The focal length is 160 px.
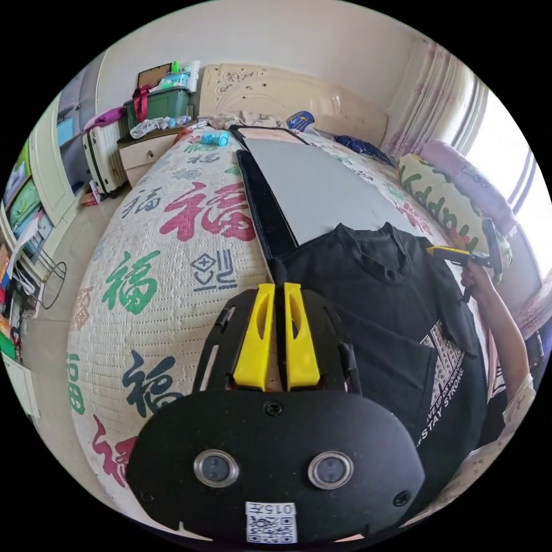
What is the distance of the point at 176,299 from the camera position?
21.6 centimetres

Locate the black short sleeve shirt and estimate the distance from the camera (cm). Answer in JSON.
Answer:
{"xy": [368, 299], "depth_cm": 25.2}

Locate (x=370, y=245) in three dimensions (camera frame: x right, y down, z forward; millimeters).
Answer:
(218, -85, 339)

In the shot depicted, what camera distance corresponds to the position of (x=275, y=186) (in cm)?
41.8

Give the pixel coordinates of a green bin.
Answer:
(161,103)

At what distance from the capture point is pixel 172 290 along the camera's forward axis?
222mm

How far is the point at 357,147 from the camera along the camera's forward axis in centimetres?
139.4

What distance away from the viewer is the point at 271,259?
0.262 m

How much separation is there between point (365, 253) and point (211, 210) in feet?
1.166

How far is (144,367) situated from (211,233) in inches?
10.21

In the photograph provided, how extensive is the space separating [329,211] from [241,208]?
228mm

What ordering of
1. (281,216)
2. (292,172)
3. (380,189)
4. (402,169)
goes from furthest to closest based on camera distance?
1. (402,169)
2. (380,189)
3. (292,172)
4. (281,216)

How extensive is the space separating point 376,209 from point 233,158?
0.592 m

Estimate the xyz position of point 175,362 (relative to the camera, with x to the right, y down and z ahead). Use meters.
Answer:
(-0.134, 0.106, 0.171)

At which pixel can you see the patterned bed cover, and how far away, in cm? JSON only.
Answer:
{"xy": [172, 241], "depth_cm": 27.2}

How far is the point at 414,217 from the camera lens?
0.603 metres

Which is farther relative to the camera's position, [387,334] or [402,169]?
[402,169]

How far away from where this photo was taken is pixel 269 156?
1.948ft

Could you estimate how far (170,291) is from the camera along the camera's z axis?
0.723 ft

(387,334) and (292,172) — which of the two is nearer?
(387,334)
